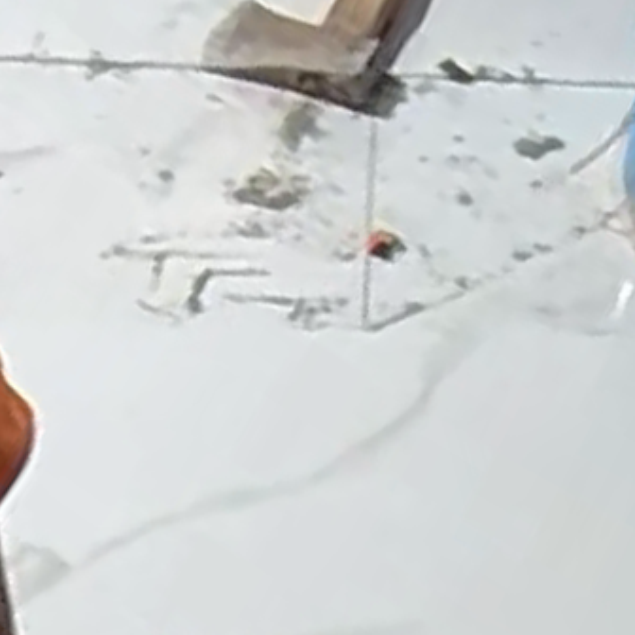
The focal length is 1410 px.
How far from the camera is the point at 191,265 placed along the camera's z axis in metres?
0.69

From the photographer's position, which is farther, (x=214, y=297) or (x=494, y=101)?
(x=494, y=101)

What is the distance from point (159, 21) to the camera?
81.2 cm

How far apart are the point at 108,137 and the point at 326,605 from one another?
296 millimetres

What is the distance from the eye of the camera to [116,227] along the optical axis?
70.7cm

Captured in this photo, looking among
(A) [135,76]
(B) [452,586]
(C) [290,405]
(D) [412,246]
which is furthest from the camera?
(A) [135,76]

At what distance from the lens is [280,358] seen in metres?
0.66

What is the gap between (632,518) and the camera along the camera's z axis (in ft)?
1.95

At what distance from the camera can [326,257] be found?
2.280ft

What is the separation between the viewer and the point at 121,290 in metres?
0.68

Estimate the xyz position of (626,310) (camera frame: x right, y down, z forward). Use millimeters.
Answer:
(148, -3, 672)

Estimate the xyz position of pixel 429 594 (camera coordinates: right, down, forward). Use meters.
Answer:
(0.046, 0.112, 0.570)

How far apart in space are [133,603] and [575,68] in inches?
15.53

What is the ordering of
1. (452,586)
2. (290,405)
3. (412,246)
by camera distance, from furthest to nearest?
(412,246) > (290,405) > (452,586)

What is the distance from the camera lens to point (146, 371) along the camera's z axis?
0.65 meters

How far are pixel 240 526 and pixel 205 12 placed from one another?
13.46 inches

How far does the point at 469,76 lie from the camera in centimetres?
77.3

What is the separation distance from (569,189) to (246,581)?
0.28 meters

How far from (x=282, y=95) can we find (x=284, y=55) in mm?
21

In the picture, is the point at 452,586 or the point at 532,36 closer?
the point at 452,586

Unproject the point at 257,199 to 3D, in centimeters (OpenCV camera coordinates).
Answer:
(-3.0, -6.0, 71.8)

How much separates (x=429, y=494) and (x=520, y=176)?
204 millimetres

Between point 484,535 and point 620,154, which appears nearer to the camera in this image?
point 484,535
